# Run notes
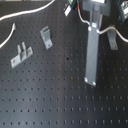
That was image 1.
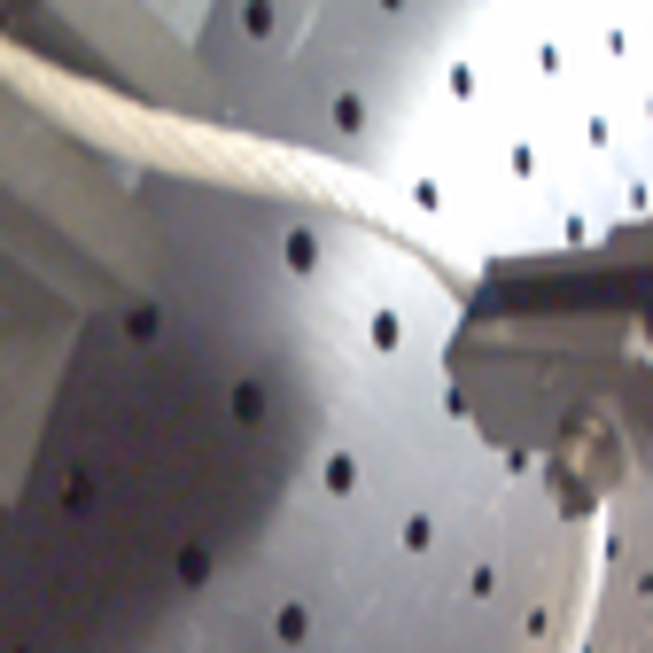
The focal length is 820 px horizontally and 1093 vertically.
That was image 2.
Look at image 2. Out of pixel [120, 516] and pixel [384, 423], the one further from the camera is pixel [384, 423].
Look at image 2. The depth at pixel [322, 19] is 15.9 centimeters.
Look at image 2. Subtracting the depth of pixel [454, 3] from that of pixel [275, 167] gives -6.8 centimeters.
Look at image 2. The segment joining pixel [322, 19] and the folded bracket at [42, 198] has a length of 7.8 centimeters.
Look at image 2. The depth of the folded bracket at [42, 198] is 9.8 centimeters.
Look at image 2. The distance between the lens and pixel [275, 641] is 15.3 centimeters.
